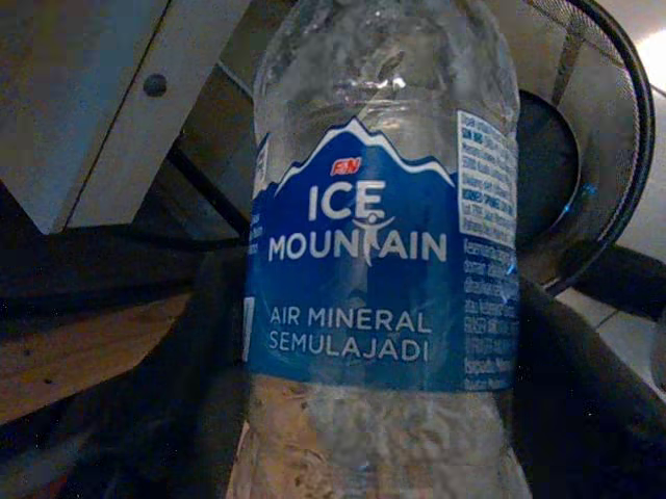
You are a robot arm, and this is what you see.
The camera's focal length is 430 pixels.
What would you say the width of the blue Ice Mountain label is, in m?
Answer: 0.047 m
